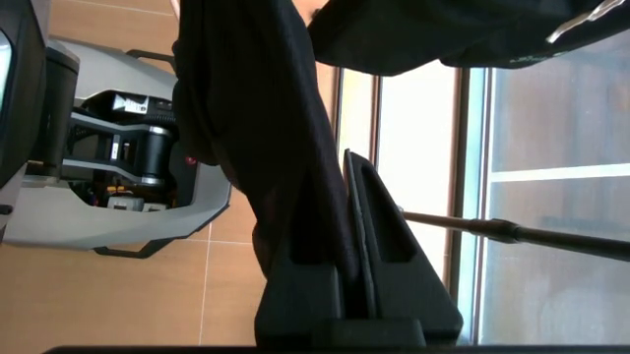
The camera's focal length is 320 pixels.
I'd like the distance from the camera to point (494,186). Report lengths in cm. ~131.0 centimeters
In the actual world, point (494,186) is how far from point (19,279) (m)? ~1.794 meters
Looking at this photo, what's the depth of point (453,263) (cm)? ~125.7 centimeters
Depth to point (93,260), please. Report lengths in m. ~1.090 meters
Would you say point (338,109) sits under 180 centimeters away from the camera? yes
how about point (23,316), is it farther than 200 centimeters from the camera no
